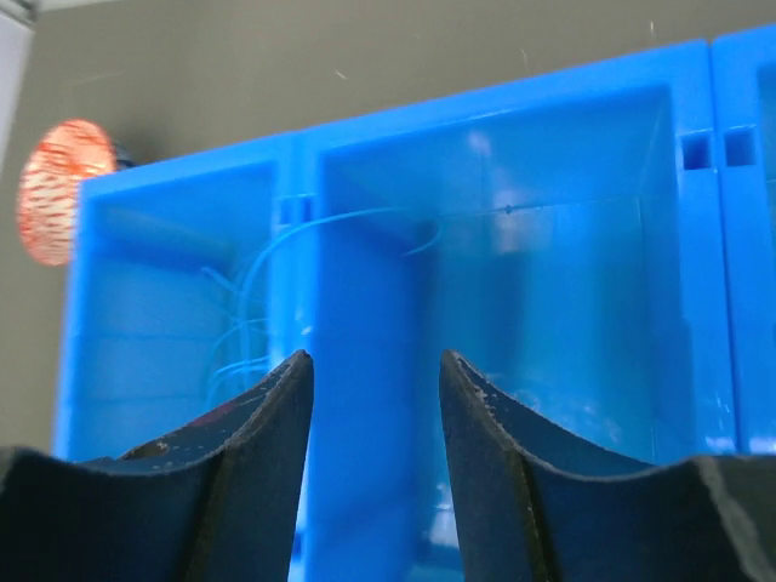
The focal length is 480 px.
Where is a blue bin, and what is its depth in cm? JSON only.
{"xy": [526, 227], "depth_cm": 26.9}
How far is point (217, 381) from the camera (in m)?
0.34
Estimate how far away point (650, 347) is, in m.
0.24
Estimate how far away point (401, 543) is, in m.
0.25
